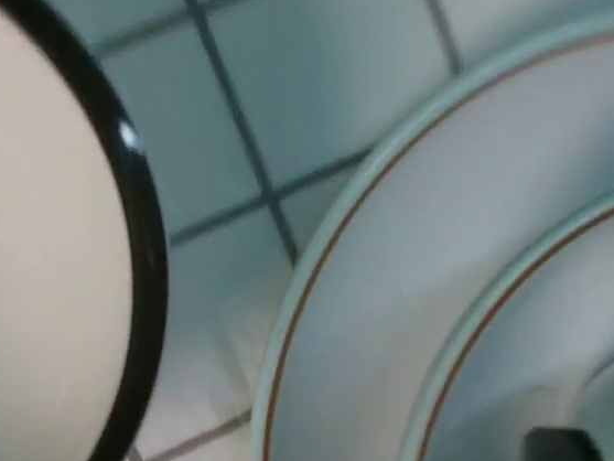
Q1. Could you estimate how far the point at <173, 432> is from the camera?
A1. Somewhere near 203 mm.

Q2. How far apart are the point at <300, 239> and the point at <304, 315> in real space, point to point?
A2. Somewhere around 21 mm.

Q3. which one is more distant the point at <94, 216> or the point at <429, 307>
A3. The point at <429, 307> is the more distant one.

